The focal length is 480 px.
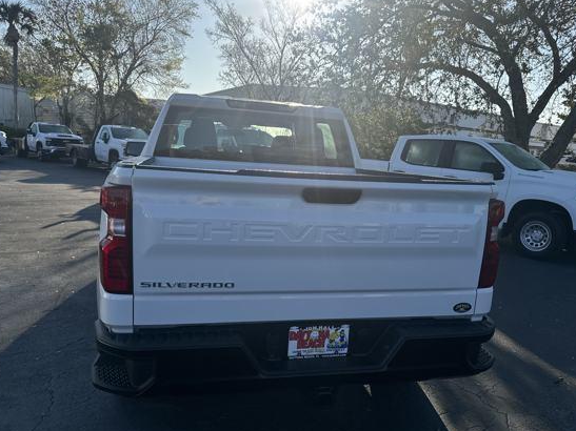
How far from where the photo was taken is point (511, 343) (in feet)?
14.6

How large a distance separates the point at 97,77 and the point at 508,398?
36.3 m

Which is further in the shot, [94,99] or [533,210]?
[94,99]

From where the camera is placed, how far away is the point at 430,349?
105 inches

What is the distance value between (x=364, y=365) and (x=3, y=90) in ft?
131

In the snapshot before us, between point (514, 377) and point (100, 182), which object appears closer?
point (514, 377)

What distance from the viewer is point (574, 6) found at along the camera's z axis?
11.2 meters

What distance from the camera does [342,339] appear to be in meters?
2.62

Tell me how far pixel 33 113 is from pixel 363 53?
35780mm

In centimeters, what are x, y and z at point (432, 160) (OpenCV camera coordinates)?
(275, -105, 904)

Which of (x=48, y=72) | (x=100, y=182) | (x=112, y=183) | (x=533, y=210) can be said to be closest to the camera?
(x=112, y=183)

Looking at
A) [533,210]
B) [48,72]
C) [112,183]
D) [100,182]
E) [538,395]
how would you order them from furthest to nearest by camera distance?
[48,72] → [100,182] → [533,210] → [538,395] → [112,183]

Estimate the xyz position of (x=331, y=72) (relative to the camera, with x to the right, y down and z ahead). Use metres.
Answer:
(1.09, -3.62, 12.08)

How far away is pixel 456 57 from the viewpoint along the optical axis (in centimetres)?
1303

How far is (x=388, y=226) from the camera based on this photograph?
253 centimetres

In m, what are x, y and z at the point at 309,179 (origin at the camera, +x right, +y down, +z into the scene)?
(0.11, -0.18, 2.42)

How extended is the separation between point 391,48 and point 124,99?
3009 cm

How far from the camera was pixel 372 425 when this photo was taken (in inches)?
120

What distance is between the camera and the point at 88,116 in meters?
49.6

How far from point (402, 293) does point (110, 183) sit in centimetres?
163

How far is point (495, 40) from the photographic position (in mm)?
11089

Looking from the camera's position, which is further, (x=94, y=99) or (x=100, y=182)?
(x=94, y=99)

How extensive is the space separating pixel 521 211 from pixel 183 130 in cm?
626
